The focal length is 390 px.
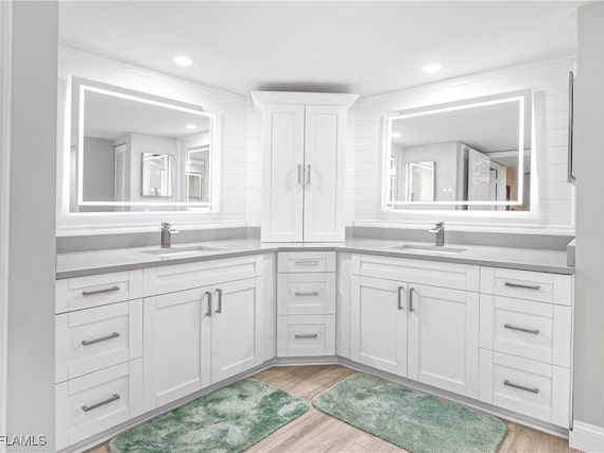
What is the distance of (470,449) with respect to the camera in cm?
189

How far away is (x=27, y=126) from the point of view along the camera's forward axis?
3.89 ft

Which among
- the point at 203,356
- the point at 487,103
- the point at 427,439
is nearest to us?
the point at 427,439

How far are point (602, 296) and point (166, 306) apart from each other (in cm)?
228

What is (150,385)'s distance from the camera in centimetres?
214

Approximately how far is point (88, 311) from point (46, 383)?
2.25ft

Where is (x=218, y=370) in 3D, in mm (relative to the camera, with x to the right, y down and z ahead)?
(-535, 924, 2492)

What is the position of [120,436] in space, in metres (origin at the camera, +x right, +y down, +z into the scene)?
(-0.92, 1.07, 2.00)

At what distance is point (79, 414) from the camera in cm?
187

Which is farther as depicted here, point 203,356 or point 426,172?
point 426,172

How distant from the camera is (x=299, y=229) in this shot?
3.13 meters

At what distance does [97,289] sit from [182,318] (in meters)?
0.54

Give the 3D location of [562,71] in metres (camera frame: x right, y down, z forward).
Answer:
(1.73, -1.03, 2.53)

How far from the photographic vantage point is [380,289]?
2668 mm

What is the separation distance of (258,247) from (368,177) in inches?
51.2

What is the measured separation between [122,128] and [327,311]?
6.48 ft

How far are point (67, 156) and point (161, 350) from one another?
1377 millimetres

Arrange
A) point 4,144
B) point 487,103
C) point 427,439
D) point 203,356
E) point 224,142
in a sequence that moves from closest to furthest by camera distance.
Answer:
point 4,144, point 427,439, point 203,356, point 487,103, point 224,142

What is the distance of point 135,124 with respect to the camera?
2.82 meters

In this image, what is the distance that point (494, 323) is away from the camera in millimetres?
2183

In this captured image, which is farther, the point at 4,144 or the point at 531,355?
the point at 531,355

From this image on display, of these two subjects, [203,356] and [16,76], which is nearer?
[16,76]

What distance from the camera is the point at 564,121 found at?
2533 millimetres
